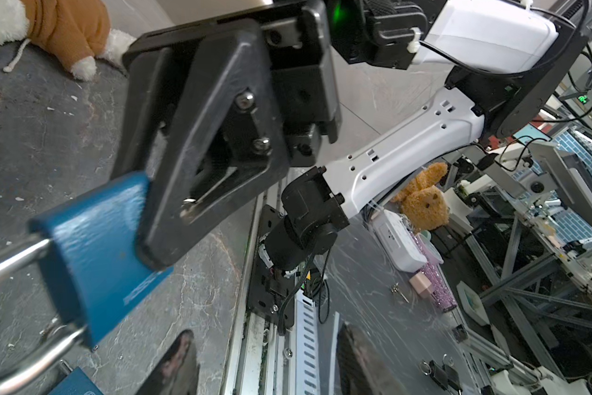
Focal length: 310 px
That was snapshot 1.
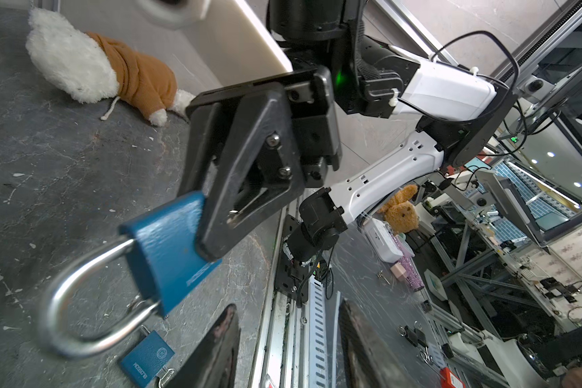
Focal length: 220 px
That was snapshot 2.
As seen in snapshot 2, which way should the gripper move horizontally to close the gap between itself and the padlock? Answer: left
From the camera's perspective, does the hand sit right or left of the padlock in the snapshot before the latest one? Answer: right
